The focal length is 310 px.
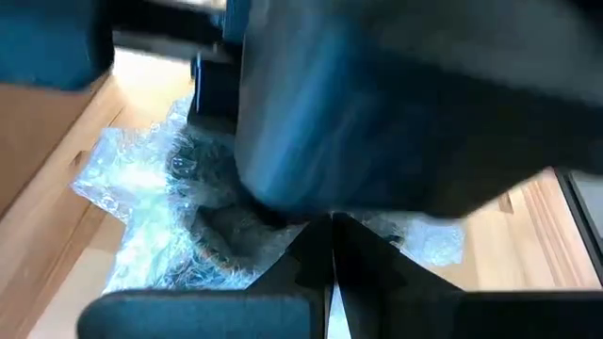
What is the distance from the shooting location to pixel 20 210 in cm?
20.5

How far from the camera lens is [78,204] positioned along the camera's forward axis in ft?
0.70

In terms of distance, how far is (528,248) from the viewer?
256mm

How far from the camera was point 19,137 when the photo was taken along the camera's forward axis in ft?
0.66

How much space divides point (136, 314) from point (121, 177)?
135 millimetres

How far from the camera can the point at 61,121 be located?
235 millimetres

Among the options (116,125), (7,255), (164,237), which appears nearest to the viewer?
(164,237)

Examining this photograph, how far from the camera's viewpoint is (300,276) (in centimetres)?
6.2

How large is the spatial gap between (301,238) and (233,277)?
0.07m

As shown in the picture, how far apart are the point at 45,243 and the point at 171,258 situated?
0.413 feet

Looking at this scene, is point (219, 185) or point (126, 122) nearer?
point (219, 185)

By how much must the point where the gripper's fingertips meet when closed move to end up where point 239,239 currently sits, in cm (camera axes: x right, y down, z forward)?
(-4.0, 1.2, 3.1)

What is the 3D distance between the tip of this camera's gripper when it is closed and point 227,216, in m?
0.06

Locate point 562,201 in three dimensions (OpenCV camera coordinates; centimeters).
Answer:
(24.9, 2.8, 29.2)

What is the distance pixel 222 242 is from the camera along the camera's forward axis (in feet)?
0.45

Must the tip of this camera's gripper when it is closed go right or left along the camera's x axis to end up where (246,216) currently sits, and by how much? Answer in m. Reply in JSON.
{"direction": "left", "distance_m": 0.037}

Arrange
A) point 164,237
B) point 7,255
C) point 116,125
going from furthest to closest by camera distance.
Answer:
point 116,125 > point 7,255 > point 164,237

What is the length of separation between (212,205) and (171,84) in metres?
0.20

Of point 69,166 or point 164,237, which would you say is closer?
point 164,237

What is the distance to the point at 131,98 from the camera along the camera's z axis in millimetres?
276

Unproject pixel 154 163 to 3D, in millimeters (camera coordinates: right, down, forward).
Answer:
(-72, -5, 146)

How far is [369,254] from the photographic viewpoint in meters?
0.07

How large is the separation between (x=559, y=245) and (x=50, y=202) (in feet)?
1.33

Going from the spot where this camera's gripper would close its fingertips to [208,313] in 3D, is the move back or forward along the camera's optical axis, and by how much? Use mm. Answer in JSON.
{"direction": "back", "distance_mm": 75}

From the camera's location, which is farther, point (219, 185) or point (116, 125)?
point (116, 125)

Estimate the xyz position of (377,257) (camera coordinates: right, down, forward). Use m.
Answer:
(0.017, 0.020, 0.071)

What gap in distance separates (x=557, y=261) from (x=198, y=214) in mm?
290
